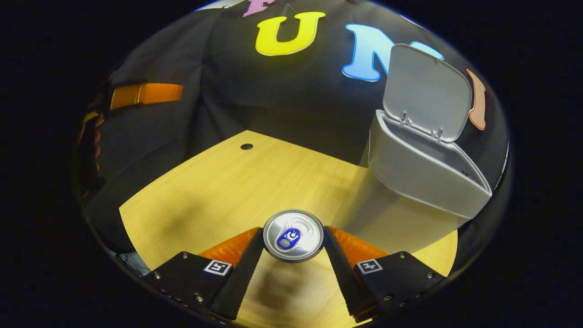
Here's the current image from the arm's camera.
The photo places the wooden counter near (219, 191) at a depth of 14.6 in.
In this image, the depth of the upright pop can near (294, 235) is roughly 5.0 in.
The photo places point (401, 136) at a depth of 8.5 in.
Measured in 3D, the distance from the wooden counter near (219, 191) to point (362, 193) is 14.3 in.
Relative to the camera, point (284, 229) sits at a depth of 5.2 in.
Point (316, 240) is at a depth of 4.9 in.
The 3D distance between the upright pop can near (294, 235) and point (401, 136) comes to 10.5 in.
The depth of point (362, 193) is 5.8 in.
